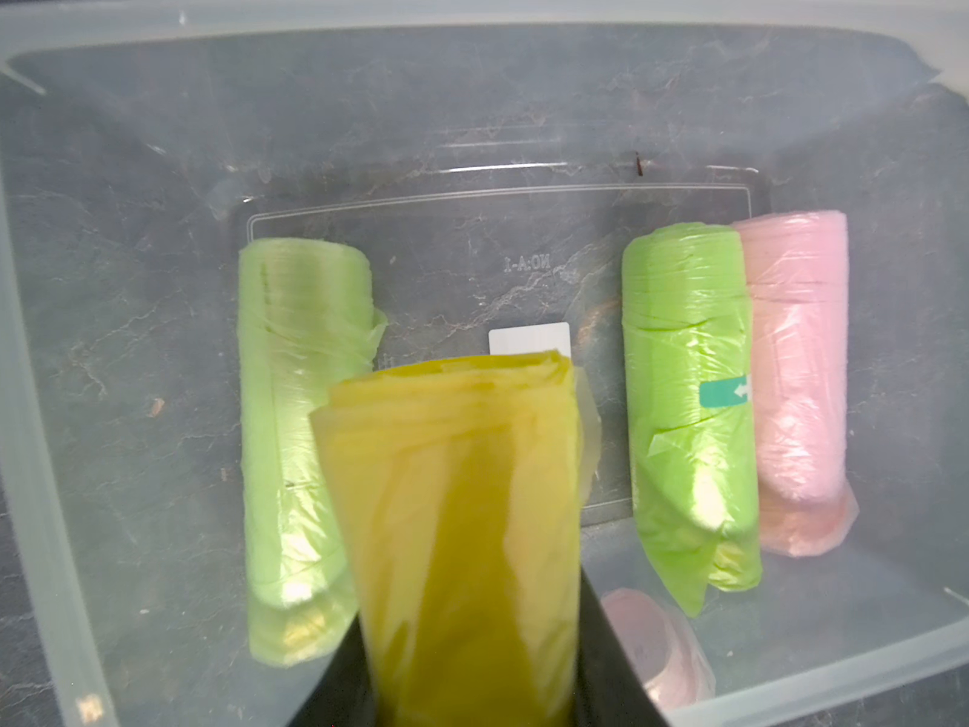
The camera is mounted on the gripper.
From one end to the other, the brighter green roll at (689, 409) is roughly 15.4 centimeters.
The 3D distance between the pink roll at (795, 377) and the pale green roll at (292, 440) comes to 20.5 centimeters.
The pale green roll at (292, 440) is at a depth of 13.9 centimeters.
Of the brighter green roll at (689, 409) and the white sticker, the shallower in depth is the brighter green roll.
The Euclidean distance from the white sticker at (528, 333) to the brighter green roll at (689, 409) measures 7.6 centimeters.
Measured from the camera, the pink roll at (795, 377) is 17.5 centimeters away.
